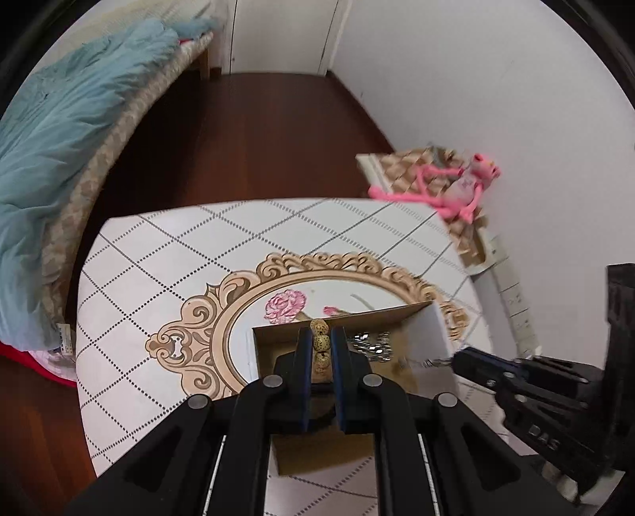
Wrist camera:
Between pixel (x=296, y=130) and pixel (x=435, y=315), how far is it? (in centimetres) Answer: Close to 127.1 centimetres.
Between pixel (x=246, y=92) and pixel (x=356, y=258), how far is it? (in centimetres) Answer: Close to 169.0 centimetres.
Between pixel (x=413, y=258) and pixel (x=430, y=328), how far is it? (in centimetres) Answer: Close to 13.2 centimetres.
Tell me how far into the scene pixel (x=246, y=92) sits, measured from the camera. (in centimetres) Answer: It's 132.1 centimetres away.
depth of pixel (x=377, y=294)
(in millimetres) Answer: Estimated at 292 millimetres.
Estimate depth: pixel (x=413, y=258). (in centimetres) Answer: Roughly 33.0 centimetres.
